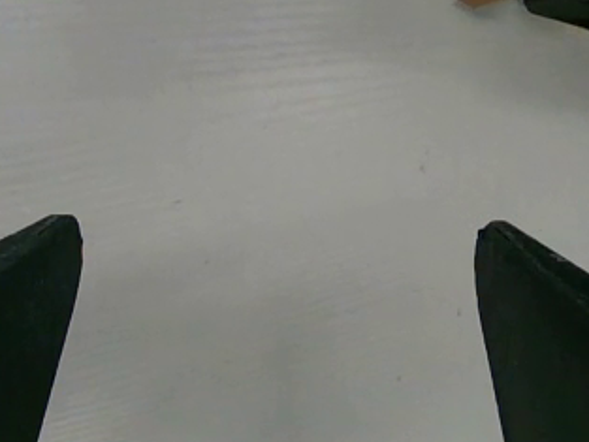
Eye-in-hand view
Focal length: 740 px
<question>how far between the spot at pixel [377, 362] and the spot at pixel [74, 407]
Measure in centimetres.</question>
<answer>12.4cm</answer>
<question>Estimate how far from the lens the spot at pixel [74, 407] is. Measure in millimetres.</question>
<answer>277mm</answer>
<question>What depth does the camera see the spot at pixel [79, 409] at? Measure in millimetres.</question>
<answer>278mm</answer>
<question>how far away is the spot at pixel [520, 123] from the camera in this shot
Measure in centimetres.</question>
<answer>32.9cm</answer>
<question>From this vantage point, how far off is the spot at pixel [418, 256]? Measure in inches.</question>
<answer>12.6in</answer>
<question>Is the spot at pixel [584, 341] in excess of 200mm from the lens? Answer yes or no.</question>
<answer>No</answer>
